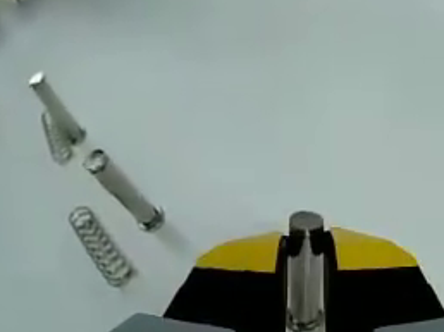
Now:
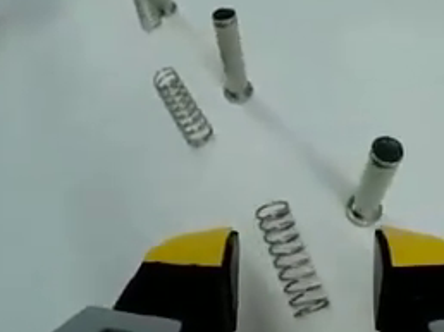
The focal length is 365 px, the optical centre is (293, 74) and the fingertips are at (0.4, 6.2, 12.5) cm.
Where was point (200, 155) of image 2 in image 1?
[125, 292]
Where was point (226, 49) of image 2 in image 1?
[115, 189]
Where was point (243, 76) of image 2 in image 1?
[147, 206]
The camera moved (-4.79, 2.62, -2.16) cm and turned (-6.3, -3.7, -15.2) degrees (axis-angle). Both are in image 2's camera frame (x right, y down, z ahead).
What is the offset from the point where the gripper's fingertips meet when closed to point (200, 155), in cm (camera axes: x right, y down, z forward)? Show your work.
Match in image 1: (125, 292)
Lens distortion: too large to triangulate
Estimated depth ≈ 17.7 cm
Right of the camera ≈ -4.7 cm
Down from the camera ≈ 4.1 cm
From the fingertips = (right, down, depth) − fingertips = (-4.7, 4.1, 17.7) − (0.4, 6.2, 12.5) = (-5.1, -2.1, 5.2) cm
Would the fingertips close on that exact spot? no
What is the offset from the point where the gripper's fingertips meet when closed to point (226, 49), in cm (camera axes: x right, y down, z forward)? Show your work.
Match in image 1: (115, 189)
Lens distortion: too large to triangulate
Estimated depth ≈ 17.8 cm
Right of the camera = (x − centre x) × depth / focal length = (226 − 293) × 17.8 / 365 = -3.3 cm
Down from the camera = (y − centre y) × depth / focal length = (49 − 74) × 17.8 / 365 = -1.2 cm
From the fingertips = (right, down, depth) − fingertips = (-3.3, -1.2, 17.8) − (0.4, 6.2, 12.5) = (-3.7, -7.4, 5.3) cm
Would the fingertips close on that exact spot? no
